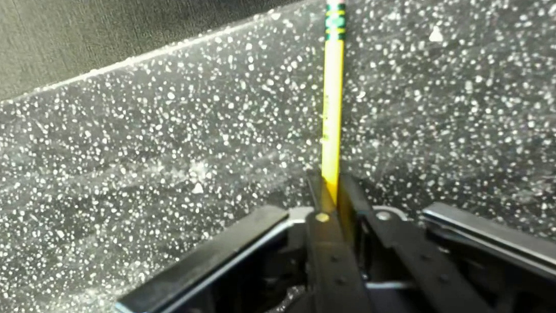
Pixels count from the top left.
> Where along the depth axis is the spot at [82, 191], counting from the camera?
a) 192 mm b) 293 mm
a)
> Where along the depth axis is the spot at [147, 83], counting from the camera?
a) 179 mm b) 67 mm c) 110 mm d) 292 mm
a)
> Where along the depth axis is the spot at [352, 269], counting from the camera?
a) 45 mm b) 95 mm
b)
> Where along the depth axis is the spot at [373, 25], counting from the camera?
a) 165 mm b) 298 mm
a)
> Where along the depth axis is the spot at [540, 23], counting from the camera?
a) 157 mm b) 111 mm
a)
> Where along the depth axis is the spot at [98, 77], counting from the camera?
a) 600 mm b) 181 mm c) 329 mm d) 99 mm
b)
> How far apart are the spot at [186, 54] and the spot at [540, 23] in real space, point to point?
a) 105 mm b) 152 mm
b)
